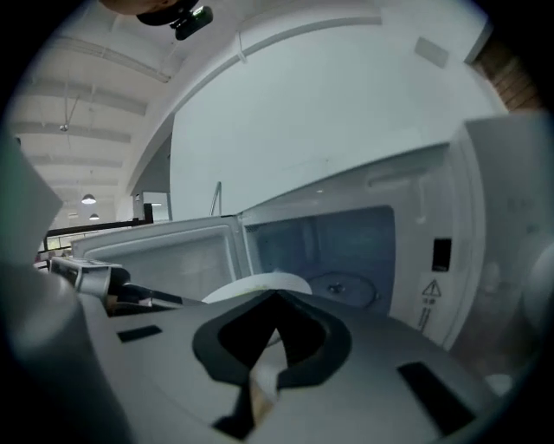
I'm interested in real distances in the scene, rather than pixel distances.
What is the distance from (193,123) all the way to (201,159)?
46.9 cm

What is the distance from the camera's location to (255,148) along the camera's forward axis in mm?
668

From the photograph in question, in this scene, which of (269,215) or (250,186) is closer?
(269,215)

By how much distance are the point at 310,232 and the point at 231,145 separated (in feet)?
2.408

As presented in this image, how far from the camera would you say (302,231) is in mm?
432

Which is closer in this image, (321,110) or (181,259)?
(181,259)

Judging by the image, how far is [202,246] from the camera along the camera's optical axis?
23.8cm

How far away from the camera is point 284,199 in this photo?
168 mm

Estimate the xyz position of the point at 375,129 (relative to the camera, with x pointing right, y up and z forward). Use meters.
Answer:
(0.439, 0.433, 0.430)

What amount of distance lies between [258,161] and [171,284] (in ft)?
2.191

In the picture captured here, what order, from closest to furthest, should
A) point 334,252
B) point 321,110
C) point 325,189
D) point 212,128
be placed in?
1. point 325,189
2. point 334,252
3. point 321,110
4. point 212,128

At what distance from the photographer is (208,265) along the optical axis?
0.805ft

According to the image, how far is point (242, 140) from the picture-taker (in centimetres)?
69.8

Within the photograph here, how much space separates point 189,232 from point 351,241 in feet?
1.426

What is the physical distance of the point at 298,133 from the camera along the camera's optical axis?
22.52 inches

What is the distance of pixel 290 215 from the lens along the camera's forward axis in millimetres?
165

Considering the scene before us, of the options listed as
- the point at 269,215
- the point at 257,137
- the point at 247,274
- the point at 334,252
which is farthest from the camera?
the point at 257,137

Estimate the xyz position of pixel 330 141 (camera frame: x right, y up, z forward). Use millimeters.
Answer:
(241, 386, 519)

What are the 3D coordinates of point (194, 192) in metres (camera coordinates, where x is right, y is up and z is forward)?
(-0.648, 0.255, 0.901)

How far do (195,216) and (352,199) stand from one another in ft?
3.530

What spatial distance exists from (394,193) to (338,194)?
0.045 meters

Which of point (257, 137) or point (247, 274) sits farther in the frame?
point (257, 137)

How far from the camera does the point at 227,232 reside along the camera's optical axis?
27.2 centimetres
